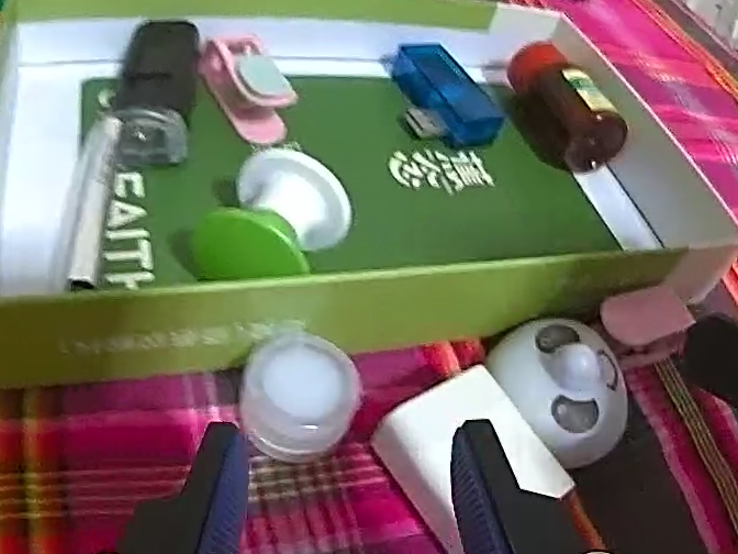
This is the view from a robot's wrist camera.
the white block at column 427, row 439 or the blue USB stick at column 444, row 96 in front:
white block
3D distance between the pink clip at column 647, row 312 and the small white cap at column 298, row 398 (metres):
0.109
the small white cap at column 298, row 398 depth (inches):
6.0
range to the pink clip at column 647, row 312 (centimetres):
18.9
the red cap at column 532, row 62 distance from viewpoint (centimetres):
26.5
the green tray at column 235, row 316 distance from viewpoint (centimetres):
15.1
